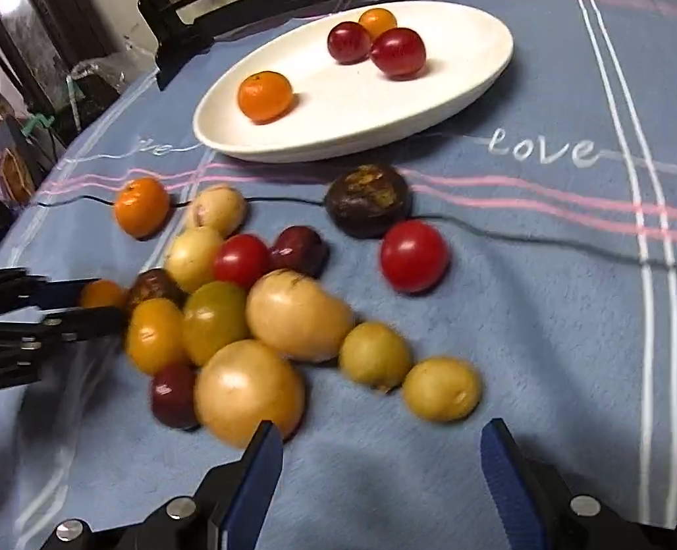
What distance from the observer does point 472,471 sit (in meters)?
0.127

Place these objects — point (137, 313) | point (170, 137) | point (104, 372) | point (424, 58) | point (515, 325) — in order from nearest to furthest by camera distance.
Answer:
point (515, 325) → point (137, 313) → point (104, 372) → point (424, 58) → point (170, 137)

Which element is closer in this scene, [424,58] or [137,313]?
[137,313]

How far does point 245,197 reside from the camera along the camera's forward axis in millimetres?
267

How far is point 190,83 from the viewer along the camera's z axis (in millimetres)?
456

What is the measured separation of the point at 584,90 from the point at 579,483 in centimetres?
24.5

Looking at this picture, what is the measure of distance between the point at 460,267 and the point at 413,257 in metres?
0.026

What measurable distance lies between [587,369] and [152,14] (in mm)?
667

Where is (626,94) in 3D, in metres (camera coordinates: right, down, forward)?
(0.188, -0.131, 0.204)

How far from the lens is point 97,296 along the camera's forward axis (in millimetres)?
225

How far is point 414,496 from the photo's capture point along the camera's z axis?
129mm

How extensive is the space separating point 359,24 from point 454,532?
37.3 centimetres

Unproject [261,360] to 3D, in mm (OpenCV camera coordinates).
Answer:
(-31, 33, 156)

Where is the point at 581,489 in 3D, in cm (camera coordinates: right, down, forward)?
(8.5, 7.4, 10.8)

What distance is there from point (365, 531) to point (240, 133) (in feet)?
0.946

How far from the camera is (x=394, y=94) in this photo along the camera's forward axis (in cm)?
27.6

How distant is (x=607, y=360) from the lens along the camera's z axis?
0.131 meters

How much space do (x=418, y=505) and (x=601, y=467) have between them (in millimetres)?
70

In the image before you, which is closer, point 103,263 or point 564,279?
point 564,279

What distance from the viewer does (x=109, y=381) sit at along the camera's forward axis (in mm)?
219

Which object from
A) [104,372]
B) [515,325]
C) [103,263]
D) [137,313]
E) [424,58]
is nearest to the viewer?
[515,325]

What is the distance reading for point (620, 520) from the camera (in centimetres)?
5.4

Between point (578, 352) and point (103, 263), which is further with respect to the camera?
point (103, 263)
